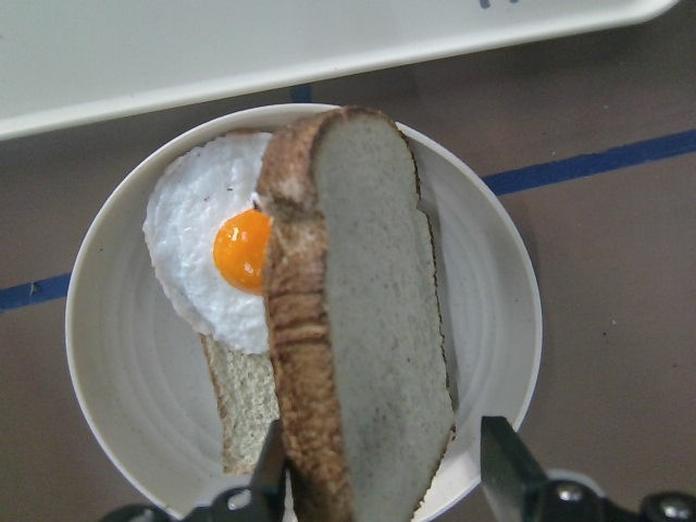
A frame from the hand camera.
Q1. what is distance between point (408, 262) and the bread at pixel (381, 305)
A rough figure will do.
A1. 0.03 m

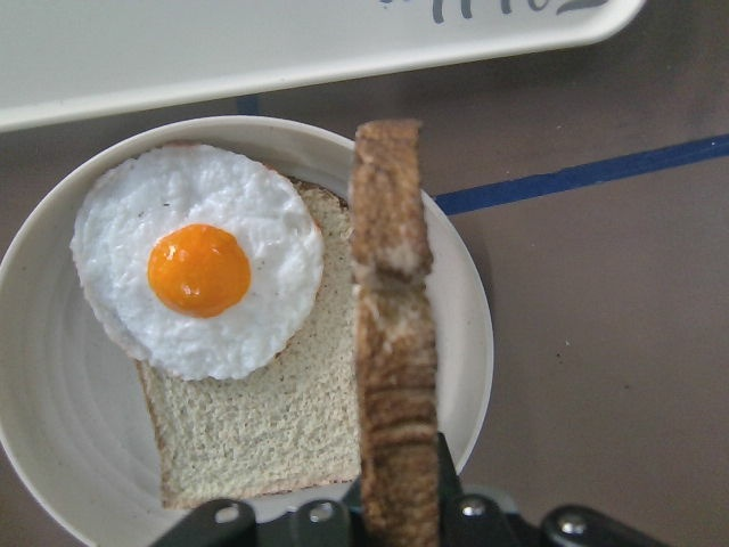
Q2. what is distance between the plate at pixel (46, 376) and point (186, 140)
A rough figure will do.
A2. 0.11 m

